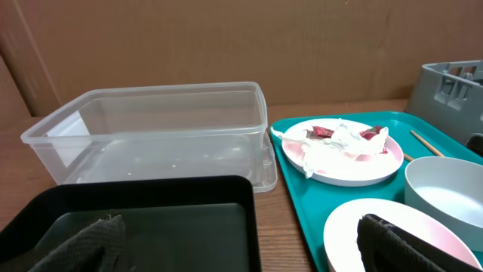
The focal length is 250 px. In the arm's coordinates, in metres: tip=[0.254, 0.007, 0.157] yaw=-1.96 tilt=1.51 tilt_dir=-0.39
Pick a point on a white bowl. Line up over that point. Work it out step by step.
White bowl: pixel (443, 191)
Going straight down, the gripper lands: below the picture
Offset right in the picture ≈ 0.257 m
Offset up in the picture ≈ 0.175 m
Picture right, in the arm's axes = (cos(yaw), sin(yaw)) = (cos(-1.96), sin(-1.96)) = (-0.379, -0.925)
Picture up, in the arm's axes = (-sin(yaw), cos(yaw)) = (0.925, -0.379)
Move = offset right × picture right + offset up × picture up = 0.257 × (-0.379, -0.925) + 0.175 × (0.925, -0.379) = (0.064, -0.304) m
New position = tip + move = (0.254, 0.007) + (0.064, -0.304) = (0.318, -0.297) m
Length of the move = √(0.064² + (-0.304)²) = 0.311 m
Lined up to begin with (within 0.02 m)? 0.311 ≥ 0.02, so no
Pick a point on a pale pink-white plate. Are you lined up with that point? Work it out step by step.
Pale pink-white plate: pixel (361, 173)
Going straight down, the gripper lands: below the picture
Offset right in the picture ≈ 0.172 m
Offset up in the picture ≈ 0.224 m
Picture right, in the arm's axes = (cos(yaw), sin(yaw)) = (cos(-1.96), sin(-1.96)) = (-0.379, -0.925)
Picture up, in the arm's axes = (-sin(yaw), cos(yaw)) = (0.925, -0.379)
Move = offset right × picture right + offset up × picture up = 0.172 × (-0.379, -0.925) + 0.224 × (0.925, -0.379) = (0.142, -0.244) m
New position = tip + move = (0.254, 0.007) + (0.142, -0.244) = (0.396, -0.237) m
Length of the move = √(0.142² + (-0.244)²) = 0.282 m
Lined up (within 0.02 m)? 0.282 ≥ 0.02, so no
